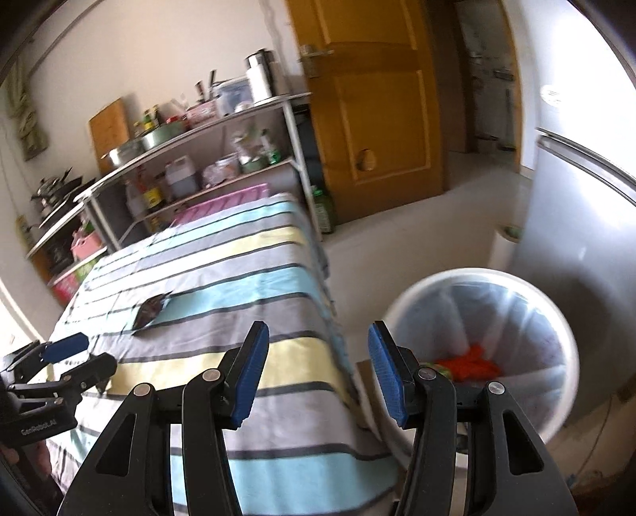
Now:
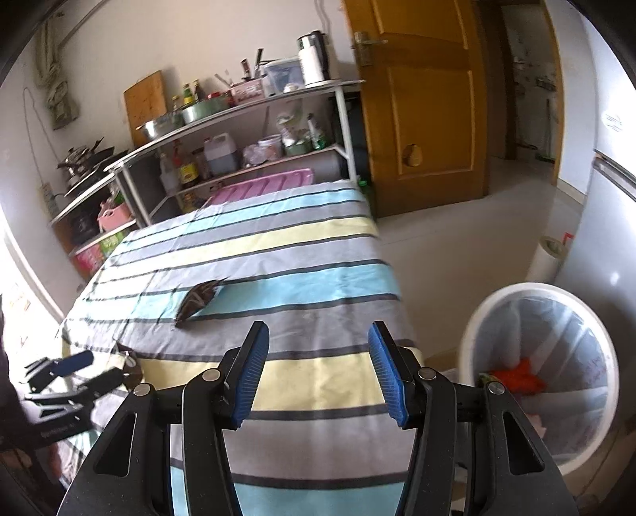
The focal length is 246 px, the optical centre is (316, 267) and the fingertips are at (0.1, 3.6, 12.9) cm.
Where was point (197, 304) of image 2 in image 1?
[149, 315]
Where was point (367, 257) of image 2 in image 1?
[285, 262]
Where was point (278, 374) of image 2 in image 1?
[205, 364]
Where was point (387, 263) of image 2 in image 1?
[304, 266]
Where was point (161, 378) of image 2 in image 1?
[122, 377]
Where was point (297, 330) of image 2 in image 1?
[220, 329]
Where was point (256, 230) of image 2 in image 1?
[200, 248]
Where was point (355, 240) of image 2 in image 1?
[277, 248]
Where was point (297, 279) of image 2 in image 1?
[225, 287]
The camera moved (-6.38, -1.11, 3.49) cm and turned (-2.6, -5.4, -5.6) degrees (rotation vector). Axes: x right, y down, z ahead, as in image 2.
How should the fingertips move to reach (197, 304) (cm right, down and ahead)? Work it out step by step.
Same point in image 1: (149, 315)
Lens distortion: too large to triangulate
Depth ~ 24.5 cm
Right of the camera ~ -13.0 cm
Down from the camera ~ 4.1 cm
From the fingertips = (right, down, depth) - fingertips = (-13.0, 4.1, 24.5) - (0.1, 3.6, 12.9) = (-13.1, 0.5, 11.6) cm
If I closed now, would that point be between the fingertips? no
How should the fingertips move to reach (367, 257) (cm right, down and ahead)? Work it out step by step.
Same point in image 1: (285, 262)
Lens distortion: small
With the camera's turn undone = (285, 262) rotated by (2.6, 5.4, 5.6) degrees = (309, 249)
Disparity in x = 309 - 367 = -58 px
Pixels from centre = 309 - 316 = -7 px
Depth = (focal length * move right - pixels from centre * move ahead) / disparity = (246 * (-6.38) - (-7) * 3.49) / (-58) = (-1569.48 - (-24.43)) / (-58) = -1545.05 / (-58) = 26.6 cm
Right of the camera ~ 5.7 cm
Down from the camera ~ -1.1 cm
From the fingertips = (right, down, depth) - fingertips = (5.7, -1.1, 26.6) - (0.1, 3.6, 12.9) = (5.6, -4.7, 13.7) cm
If I closed now, would that point be between the fingertips? no
